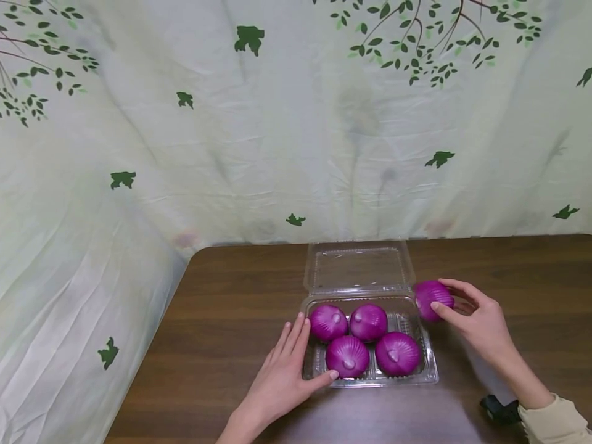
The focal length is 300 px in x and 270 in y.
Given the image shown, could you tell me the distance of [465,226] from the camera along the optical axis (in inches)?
25.06

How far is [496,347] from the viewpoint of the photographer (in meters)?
0.361

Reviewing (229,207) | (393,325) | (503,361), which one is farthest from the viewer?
(229,207)

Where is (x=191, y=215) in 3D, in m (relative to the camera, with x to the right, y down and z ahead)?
(-0.237, -0.017, 0.730)

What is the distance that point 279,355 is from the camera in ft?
1.655

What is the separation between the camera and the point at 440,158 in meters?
0.522

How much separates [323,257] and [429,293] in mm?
287

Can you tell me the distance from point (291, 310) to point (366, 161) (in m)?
0.366

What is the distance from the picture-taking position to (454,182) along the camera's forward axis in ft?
1.797

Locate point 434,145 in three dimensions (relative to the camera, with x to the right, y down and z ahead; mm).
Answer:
(246, -153, 497)

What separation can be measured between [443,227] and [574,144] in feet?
0.976

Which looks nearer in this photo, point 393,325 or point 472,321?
point 472,321

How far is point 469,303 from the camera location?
468mm

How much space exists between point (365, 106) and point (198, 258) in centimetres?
56.9

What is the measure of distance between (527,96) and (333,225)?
0.454m

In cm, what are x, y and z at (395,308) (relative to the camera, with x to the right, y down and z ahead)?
(20.4, 19.9, 58.3)

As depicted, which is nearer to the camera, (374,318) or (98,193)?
(374,318)

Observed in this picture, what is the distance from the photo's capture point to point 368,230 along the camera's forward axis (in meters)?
0.685

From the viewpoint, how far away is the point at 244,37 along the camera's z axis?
0.411 meters

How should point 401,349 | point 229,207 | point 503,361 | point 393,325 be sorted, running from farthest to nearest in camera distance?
point 229,207, point 393,325, point 401,349, point 503,361

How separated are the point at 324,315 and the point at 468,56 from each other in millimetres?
508

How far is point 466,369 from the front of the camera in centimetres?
46.4

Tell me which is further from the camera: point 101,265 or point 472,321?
point 101,265
